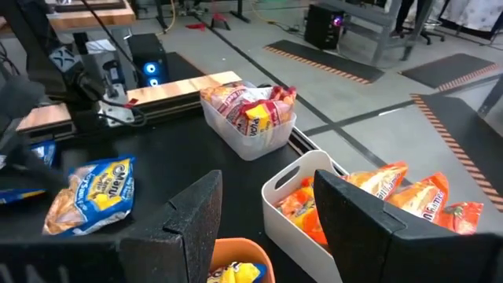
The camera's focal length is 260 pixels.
Operator: Turning the picture a quarter turn counterclockwise, is the blue-and-yellow noodle packet @ (91,204) then below or above the orange packet @ (421,200)?
Robot: Below.
Operator: Viewed from the camera, which direction does the blue-and-yellow noodle packet @ (91,204) move if it trades places with the orange packet @ (421,200): right or left?
Robot: Right.
